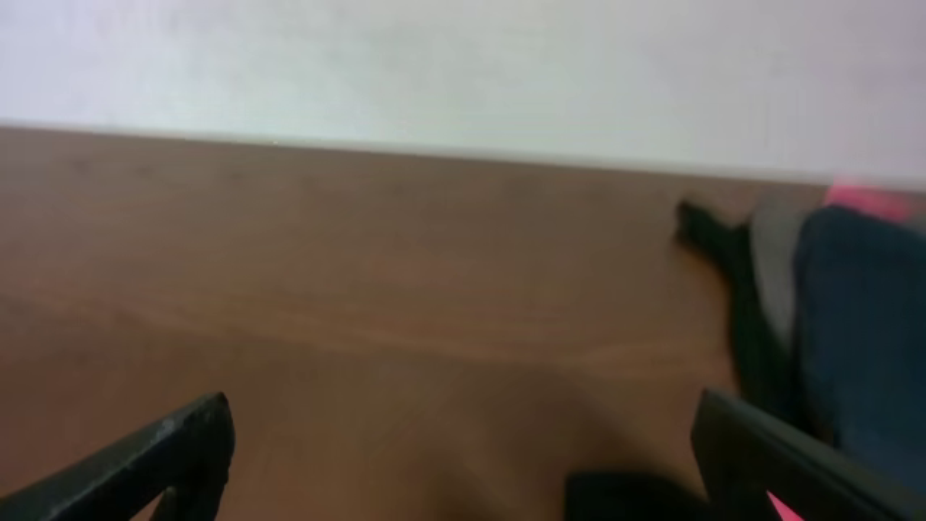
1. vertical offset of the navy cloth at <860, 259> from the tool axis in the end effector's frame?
2.8 in down
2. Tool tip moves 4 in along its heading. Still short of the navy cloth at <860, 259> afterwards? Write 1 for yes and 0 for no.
1
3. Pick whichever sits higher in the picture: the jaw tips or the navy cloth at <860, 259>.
the navy cloth at <860, 259>
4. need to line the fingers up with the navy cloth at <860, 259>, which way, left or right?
right
